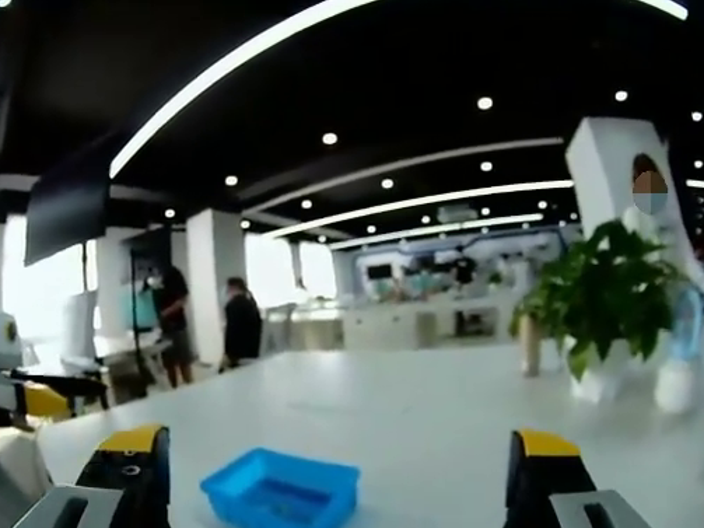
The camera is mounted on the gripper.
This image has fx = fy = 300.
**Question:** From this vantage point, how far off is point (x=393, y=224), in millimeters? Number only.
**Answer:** 4931

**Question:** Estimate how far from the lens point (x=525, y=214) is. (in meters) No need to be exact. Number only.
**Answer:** 4.43

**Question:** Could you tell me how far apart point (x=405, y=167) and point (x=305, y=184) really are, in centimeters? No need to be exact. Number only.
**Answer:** 138

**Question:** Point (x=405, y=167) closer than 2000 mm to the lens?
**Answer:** nope

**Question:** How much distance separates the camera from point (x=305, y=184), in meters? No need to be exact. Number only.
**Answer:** 3.97

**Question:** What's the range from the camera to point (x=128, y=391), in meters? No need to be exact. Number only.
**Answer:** 1.94

